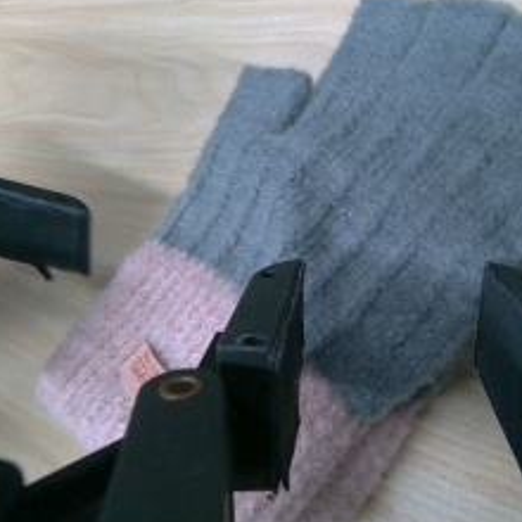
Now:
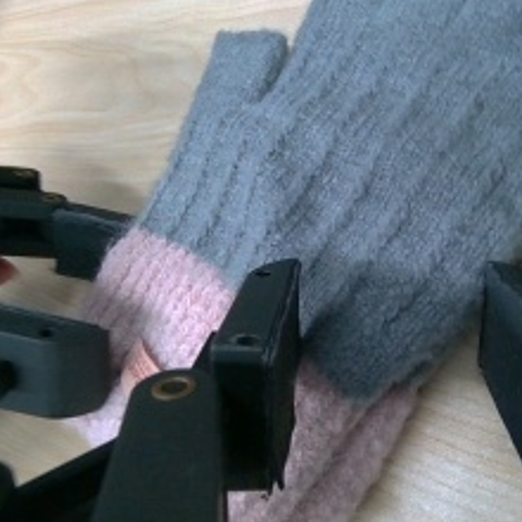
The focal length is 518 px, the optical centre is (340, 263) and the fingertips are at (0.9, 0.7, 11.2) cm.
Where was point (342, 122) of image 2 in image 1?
[362, 161]
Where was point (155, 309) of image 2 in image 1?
[168, 317]
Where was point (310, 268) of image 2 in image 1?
[321, 287]
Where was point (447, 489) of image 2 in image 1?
[437, 502]
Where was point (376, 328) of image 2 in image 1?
[384, 352]
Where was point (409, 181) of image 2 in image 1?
[419, 219]
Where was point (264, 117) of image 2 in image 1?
[287, 147]
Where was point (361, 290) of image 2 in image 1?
[370, 315]
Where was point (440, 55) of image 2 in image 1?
[455, 112]
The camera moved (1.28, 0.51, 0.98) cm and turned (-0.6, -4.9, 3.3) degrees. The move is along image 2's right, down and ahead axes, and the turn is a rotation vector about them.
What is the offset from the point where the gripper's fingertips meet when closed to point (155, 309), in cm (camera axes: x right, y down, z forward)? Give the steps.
Same point in image 1: (168, 317)
Lens distortion: small
With the camera's turn undone = (168, 317) rotated by (0.6, 4.9, -3.3) degrees = (219, 319)
Shift in x = 219 - 155 = 64 px
Pixels from centre = 219 - 340 = -121 px
Depth = (focal length * move right - pixels from centre * move ahead) / shift = (518 * 1.28 - (-121) * 0.98) / 64 = (663.04 - (-118.58)) / 64 = 781.62 / 64 = 12.2 cm
Right of the camera = (x - centre x) * depth / focal length = (155 - 340) * 12.2 / 518 = -4.4 cm
Down from the camera = (y - centre y) * depth / focal length = (309 - 263) * 12.2 / 518 = 1.1 cm
Offset = (right, down, depth) - fingertips = (-4.4, 1.1, 12.2) - (0.9, 0.7, 11.2) = (-5.3, 0.4, 1.0) cm
If I closed now, would that point be between the fingertips? no
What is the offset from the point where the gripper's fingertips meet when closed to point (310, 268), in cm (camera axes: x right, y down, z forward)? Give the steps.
Same point in image 1: (321, 287)
Lens distortion: small
With the camera's turn undone = (321, 287) rotated by (0.6, 4.9, -3.3) degrees = (367, 281)
Shift in x = 367 - 310 = 57 px
Pixels from centre = 367 - 340 = 27 px
Depth = (focal length * move right - pixels from centre * move ahead) / shift = (518 * 1.28 - 27 * 0.98) / 57 = (663.04 - 26.46) / 57 = 636.58 / 57 = 11.2 cm
Right of the camera = (x - centre x) * depth / focal length = (310 - 340) * 11.2 / 518 = -0.6 cm
Down from the camera = (y - centre y) * depth / focal length = (268 - 263) * 11.2 / 518 = 0.1 cm
Offset = (right, down, depth) - fingertips = (-0.6, 0.1, 11.2) - (0.9, 0.7, 11.2) = (-1.5, -0.6, 0.0) cm
If I closed now, would that point be between the fingertips? yes
